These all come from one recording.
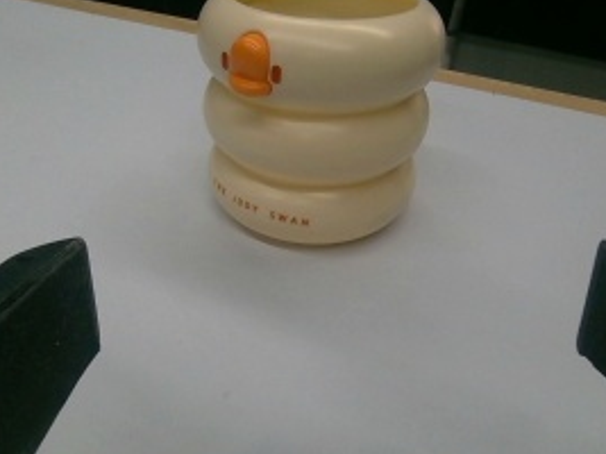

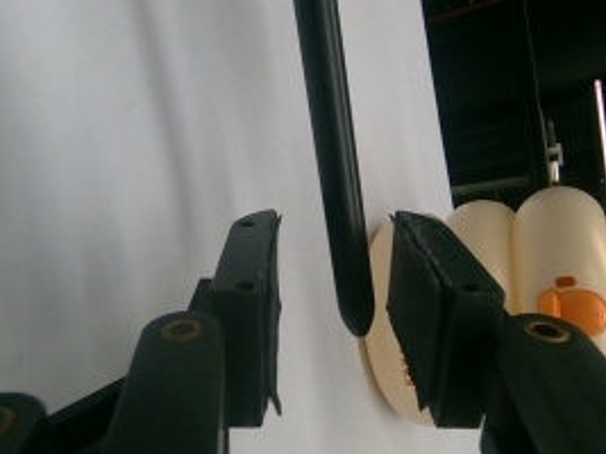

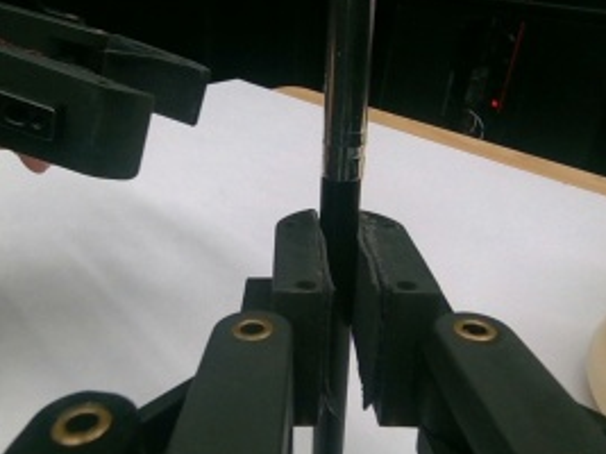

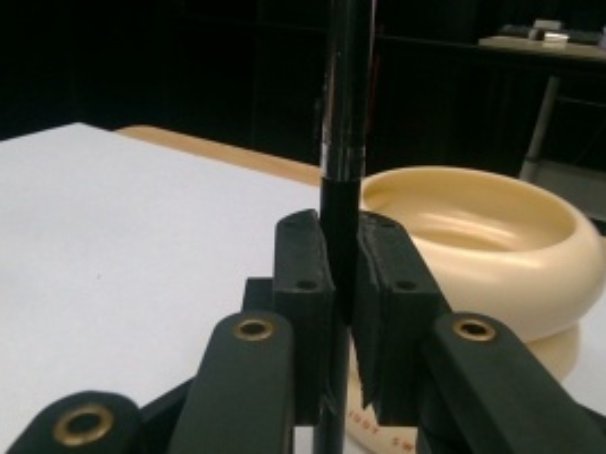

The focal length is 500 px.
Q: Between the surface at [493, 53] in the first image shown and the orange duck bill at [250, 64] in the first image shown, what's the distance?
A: about 157.9 cm
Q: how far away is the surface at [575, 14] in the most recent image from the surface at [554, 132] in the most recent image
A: about 32.8 cm
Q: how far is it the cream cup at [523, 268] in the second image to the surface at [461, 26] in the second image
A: about 186.6 cm
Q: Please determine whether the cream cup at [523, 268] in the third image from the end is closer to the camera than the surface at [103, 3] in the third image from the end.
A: no
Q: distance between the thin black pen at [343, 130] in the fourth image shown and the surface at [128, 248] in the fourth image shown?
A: about 29.7 cm
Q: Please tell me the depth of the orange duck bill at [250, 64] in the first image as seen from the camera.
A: about 17.4 cm
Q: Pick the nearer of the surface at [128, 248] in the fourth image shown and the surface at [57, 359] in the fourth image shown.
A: the surface at [57, 359] in the fourth image shown
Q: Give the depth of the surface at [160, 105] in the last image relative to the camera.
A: about 155.5 cm
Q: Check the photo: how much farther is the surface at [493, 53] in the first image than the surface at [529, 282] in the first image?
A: about 133.2 cm
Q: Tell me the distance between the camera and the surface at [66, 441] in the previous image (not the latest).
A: about 5.1 cm
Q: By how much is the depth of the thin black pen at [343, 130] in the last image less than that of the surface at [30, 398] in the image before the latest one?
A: 10.2 cm
